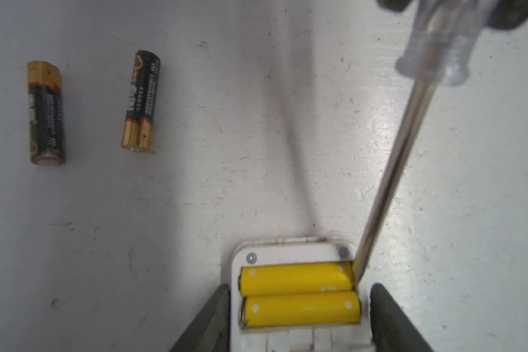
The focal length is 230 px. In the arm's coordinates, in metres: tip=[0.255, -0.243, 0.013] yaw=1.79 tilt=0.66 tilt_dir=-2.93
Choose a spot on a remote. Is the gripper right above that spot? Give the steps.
Remote: at (293, 253)
Where the gripper would land: (293, 298)
Gap right in the picture ≈ 0.000 m
Gap up in the picture ≈ 0.016 m
Picture right, in the arm's axes = (cos(yaw), sin(yaw)) = (cos(1.79), sin(1.79)) = (-0.217, 0.976)
Picture up, in the arm's axes = (-sin(yaw), cos(yaw)) = (-0.976, -0.217)
Move = gap right × picture right + gap up × picture up = 0.000 × (-0.217, 0.976) + 0.016 × (-0.976, -0.217) = (-0.016, -0.003) m
Target = tip + move = (0.255, -0.243) + (-0.016, -0.003) = (0.239, -0.246) m
Length of the move = √((-0.016)² + (-0.003)²) = 0.016 m
Lined up (within 0.02 m)? 0.016 < 0.02, so yes
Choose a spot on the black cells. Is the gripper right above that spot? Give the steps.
Black cells: at (141, 99)
Where the gripper would land: (293, 298)
Gap right in the picture ≈ -0.068 m
Gap up in the picture ≈ 0.078 m
Picture right, in the arm's axes = (cos(yaw), sin(yaw)) = (cos(1.79), sin(1.79)) = (-0.217, 0.976)
Picture up, in the arm's axes = (-sin(yaw), cos(yaw)) = (-0.976, -0.217)
Move = gap right × picture right + gap up × picture up = -0.068 × (-0.217, 0.976) + 0.078 × (-0.976, -0.217) = (-0.061, -0.083) m
Target = tip + move = (0.255, -0.243) + (-0.061, -0.083) = (0.194, -0.326) m
Length of the move = √((-0.061)² + (-0.083)²) = 0.103 m
Lined up (within 0.02 m)? 0.103 ≥ 0.02, so no
